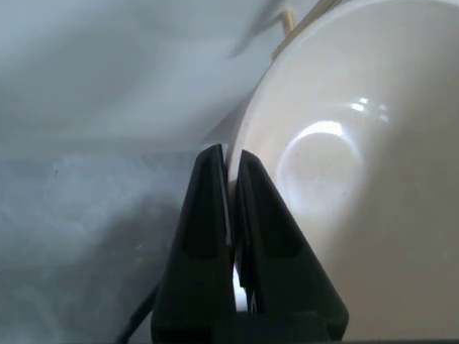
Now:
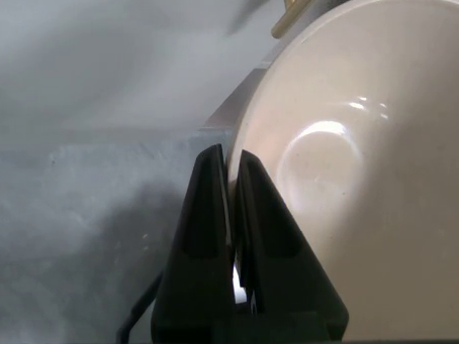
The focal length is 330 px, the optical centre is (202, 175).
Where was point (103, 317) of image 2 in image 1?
[101, 326]
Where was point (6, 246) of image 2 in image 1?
[7, 253]
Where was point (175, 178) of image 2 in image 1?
[174, 188]
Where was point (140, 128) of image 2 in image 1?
[142, 140]
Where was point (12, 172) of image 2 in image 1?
[15, 180]
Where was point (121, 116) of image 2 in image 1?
[125, 127]
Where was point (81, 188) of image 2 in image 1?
[82, 197]
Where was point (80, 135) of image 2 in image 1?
[83, 145]
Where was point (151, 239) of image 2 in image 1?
[150, 249]
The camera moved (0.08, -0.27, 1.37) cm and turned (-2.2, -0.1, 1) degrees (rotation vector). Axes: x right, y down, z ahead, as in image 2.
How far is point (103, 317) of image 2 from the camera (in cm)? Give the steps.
Match in image 1: (101, 326)
Lens distortion: small
Without the rotation = (101, 326) rotated by (2.2, 0.1, -1) degrees = (106, 313)
Shift in y = 313 − 317 = -4 px, too small to triangulate
Estimated depth ≈ 71.3 cm
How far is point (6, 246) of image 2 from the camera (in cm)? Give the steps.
Match in image 1: (7, 253)
Lens distortion: small
Without the rotation = (7, 253) rotated by (2.2, 0.1, -1) degrees = (11, 243)
Shift in x = 11 − 6 = 5 px, too small to triangulate
Estimated depth ≈ 67.3 cm
